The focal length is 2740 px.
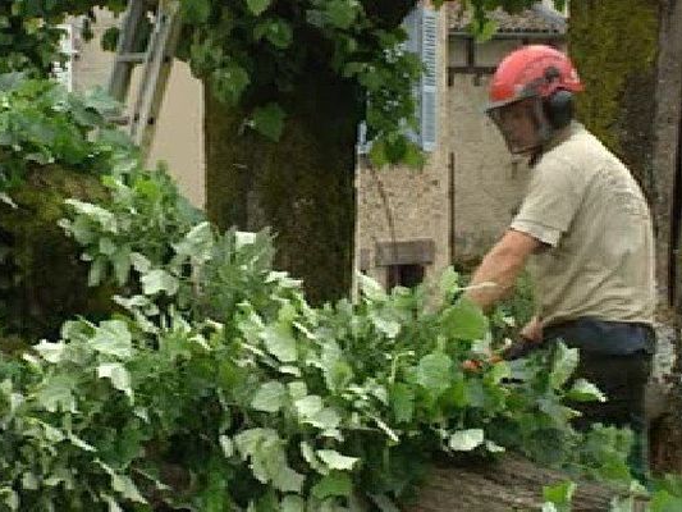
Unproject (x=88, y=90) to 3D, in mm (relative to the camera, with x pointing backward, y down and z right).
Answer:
(-6505, -393, -598)

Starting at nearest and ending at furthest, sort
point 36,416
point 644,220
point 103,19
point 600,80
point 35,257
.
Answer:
point 36,416
point 35,257
point 644,220
point 600,80
point 103,19

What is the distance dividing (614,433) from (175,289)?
0.99 meters

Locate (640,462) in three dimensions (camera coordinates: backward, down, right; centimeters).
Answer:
(-762, 57, 83)

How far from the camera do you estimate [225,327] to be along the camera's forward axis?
5.22 meters

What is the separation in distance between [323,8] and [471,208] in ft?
88.7

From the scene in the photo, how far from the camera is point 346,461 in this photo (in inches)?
192

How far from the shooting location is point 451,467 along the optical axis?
5161mm

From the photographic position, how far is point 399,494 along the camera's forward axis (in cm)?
505

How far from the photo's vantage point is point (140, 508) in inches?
197

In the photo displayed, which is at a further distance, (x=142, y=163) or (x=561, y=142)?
(x=561, y=142)

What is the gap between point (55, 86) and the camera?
6.43 m

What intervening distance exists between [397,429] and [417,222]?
21748 mm

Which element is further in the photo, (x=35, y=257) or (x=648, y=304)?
(x=648, y=304)

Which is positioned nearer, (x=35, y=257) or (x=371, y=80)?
(x=35, y=257)

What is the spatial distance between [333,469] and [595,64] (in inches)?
195

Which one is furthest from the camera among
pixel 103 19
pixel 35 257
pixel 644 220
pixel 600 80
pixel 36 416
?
pixel 103 19

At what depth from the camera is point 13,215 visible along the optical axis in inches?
236

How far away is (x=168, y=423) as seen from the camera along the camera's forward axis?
16.5 ft

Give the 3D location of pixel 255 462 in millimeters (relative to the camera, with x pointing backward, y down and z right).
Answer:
(-4917, 371, -154)

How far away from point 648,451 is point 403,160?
2.82 m

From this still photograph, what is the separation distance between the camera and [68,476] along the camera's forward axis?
4917mm

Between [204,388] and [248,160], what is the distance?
4.93 meters
